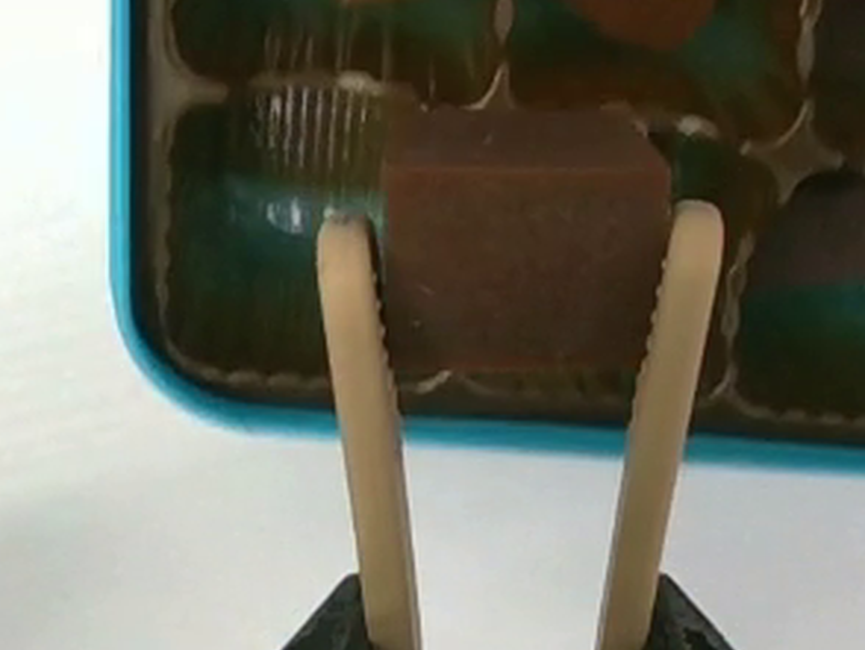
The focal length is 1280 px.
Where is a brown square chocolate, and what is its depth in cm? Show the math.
Pixel: (525, 192)
Endpoints: (386, 241), (666, 241)
Size in pixels = 666 - 386 = 280 px
Actual size ≈ 2.4 cm
Depth = focal length * actual size / size in pixels = 1280 * 2.4 / 280 = 11.0 cm
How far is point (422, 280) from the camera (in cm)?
10.9
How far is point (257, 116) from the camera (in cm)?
17.0
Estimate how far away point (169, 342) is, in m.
0.18
